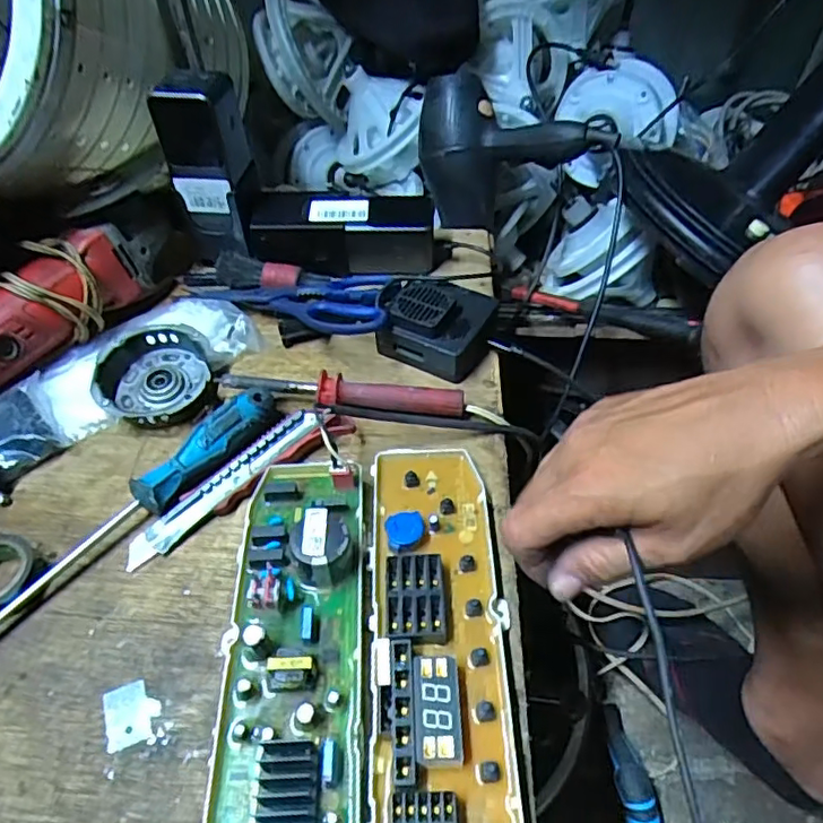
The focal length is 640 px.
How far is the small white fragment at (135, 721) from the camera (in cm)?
34.8
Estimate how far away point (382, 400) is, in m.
0.456
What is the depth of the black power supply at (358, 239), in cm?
56.8
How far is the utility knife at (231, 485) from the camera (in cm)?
43.1
